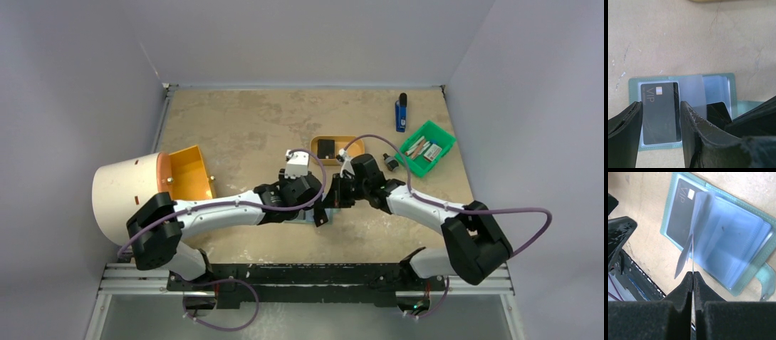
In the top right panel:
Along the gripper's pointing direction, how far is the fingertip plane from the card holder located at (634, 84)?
7.5 centimetres

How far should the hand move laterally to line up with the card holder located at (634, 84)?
4.4 centimetres to the left

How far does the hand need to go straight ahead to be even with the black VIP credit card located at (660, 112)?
4.1 centimetres

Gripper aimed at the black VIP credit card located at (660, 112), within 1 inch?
No

